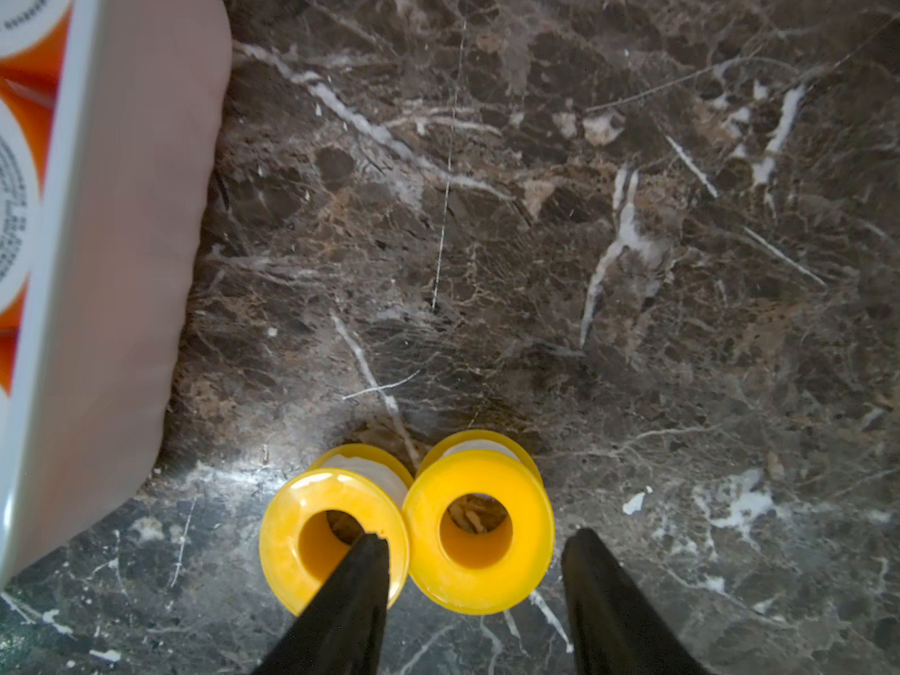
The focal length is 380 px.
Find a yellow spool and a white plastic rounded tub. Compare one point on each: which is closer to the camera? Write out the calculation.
Yellow spool: at (475, 572), depth ≈ 14.1 cm
White plastic rounded tub: at (145, 73), depth ≈ 11.0 cm
Compare the depths: 11.0 < 14.1
Closer: white plastic rounded tub
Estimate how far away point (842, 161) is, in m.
0.153
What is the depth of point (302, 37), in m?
0.156
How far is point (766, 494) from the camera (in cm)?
16.2
